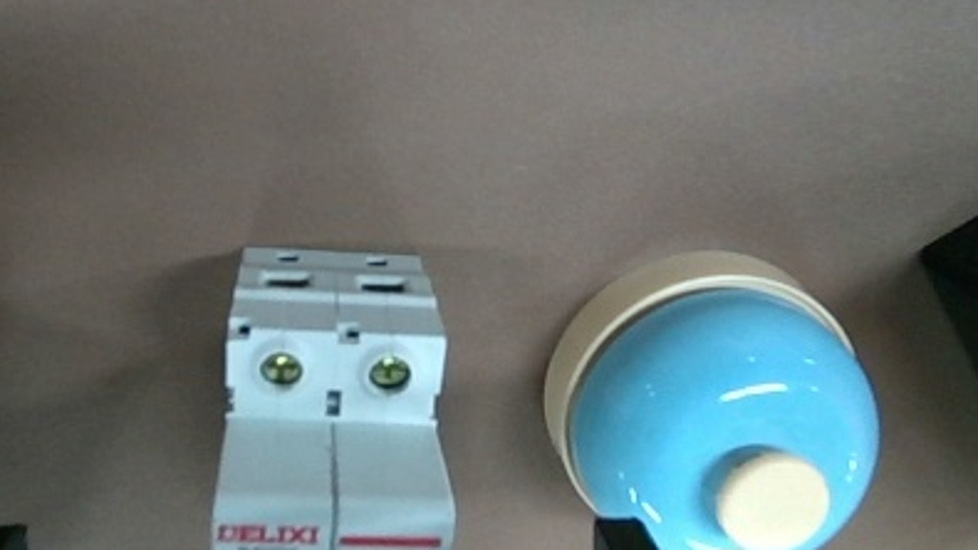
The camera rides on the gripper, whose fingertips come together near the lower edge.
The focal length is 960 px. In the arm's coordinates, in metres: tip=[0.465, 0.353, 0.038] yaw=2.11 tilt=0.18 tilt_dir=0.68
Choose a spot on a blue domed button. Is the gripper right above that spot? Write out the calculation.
Blue domed button: pixel (716, 419)
Going straight down, the gripper lands at: (311, 538)
Error right in the image ≈ 0.073 m
Error up in the image ≈ 0.016 m
Image right, in the arm's axes = (cos(yaw), sin(yaw)) = (cos(2.11), sin(2.11)) = (-0.513, 0.858)
Image up, in the arm's axes = (-sin(yaw), cos(yaw)) = (-0.858, -0.513)
Move = error right × image right + error up × image up = 0.073 × (-0.513, 0.858) + 0.016 × (-0.858, -0.513) = (-0.051, 0.054) m
Target = tip + move = (0.465, 0.353) + (-0.051, 0.054) = (0.414, 0.407) m
Length of the move = √((-0.051)² + 0.054²) = 0.074 m
Lined up (within 0.02 m)? 0.074 ≥ 0.02, so no
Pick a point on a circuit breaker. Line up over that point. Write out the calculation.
Circuit breaker: pixel (333, 543)
Going straight down, the gripper lands at: (311, 538)
Error right in the image ≈ 0.004 m
Error up in the image ≈ 0.015 m
Image right, in the arm's axes = (cos(yaw), sin(yaw)) = (cos(2.11), sin(2.11)) = (-0.513, 0.858)
Image up, in the arm's axes = (-sin(yaw), cos(yaw)) = (-0.858, -0.513)
Move = error right × image right + error up × image up = 0.004 × (-0.513, 0.858) + 0.015 × (-0.858, -0.513) = (-0.015, -0.004) m
Target = tip + move = (0.465, 0.353) + (-0.015, -0.004) = (0.450, 0.349) m
Length of the move = √((-0.015)² + (-0.004)²) = 0.016 m
Lined up already (within 0.02 m)? 0.016 < 0.02, so yes
